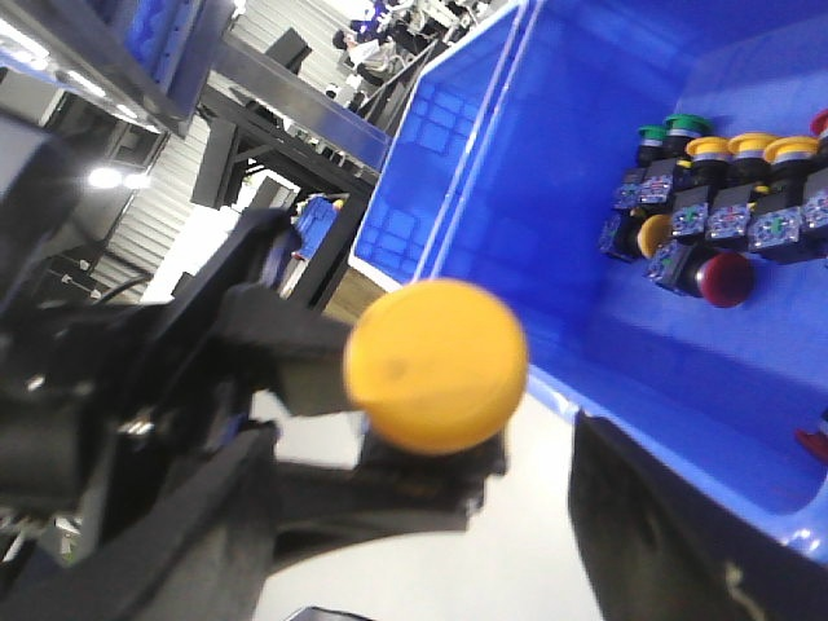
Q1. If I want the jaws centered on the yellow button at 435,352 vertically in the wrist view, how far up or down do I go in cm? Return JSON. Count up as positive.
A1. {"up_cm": 1.4}

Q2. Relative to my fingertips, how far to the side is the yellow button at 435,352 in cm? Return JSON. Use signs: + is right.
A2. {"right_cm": 0.2}

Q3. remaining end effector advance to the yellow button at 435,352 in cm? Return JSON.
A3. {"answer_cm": 2.1}

